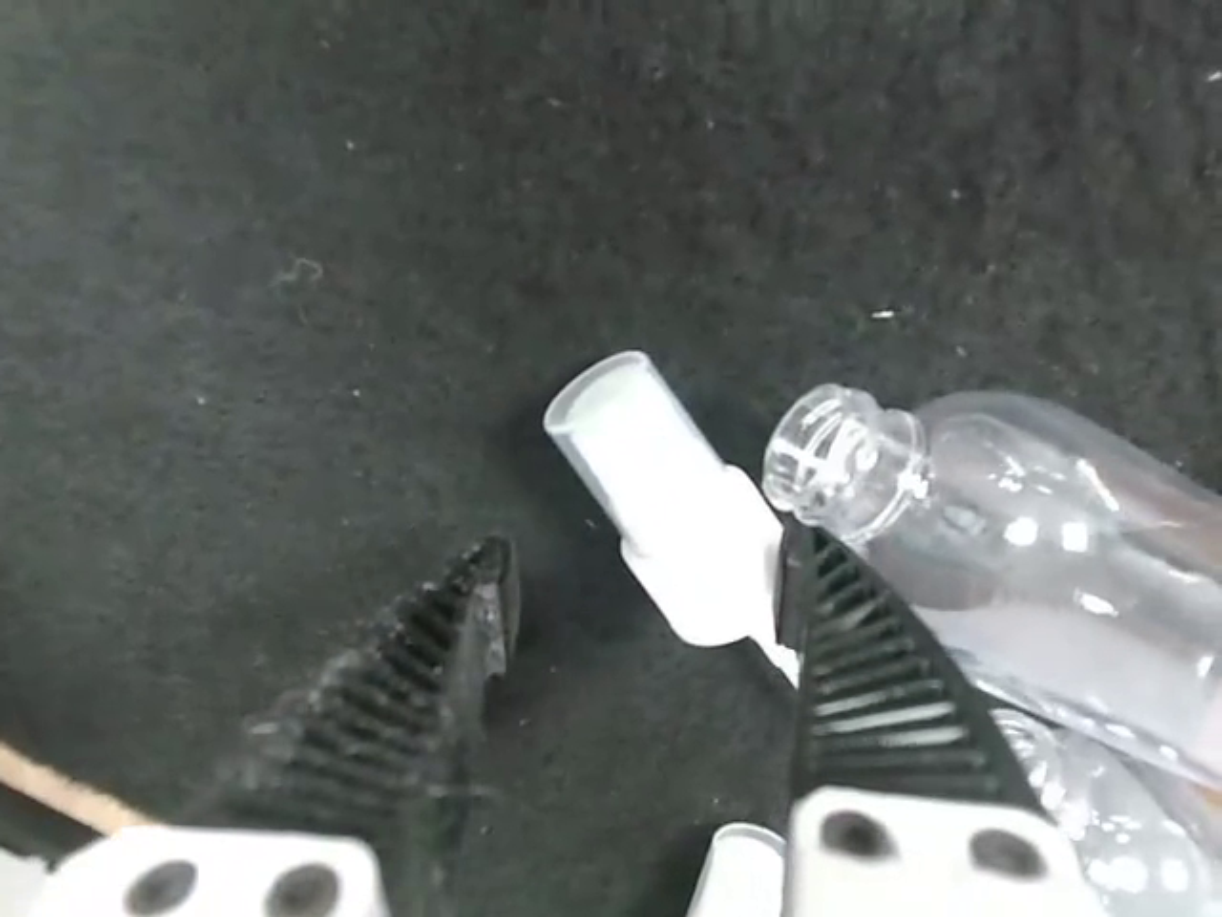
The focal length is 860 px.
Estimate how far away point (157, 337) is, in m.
0.119
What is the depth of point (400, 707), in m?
0.098
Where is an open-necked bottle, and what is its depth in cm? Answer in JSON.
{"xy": [1012, 554], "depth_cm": 12.7}
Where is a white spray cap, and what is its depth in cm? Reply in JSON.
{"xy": [650, 478], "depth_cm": 12.3}
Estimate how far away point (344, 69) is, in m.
0.111
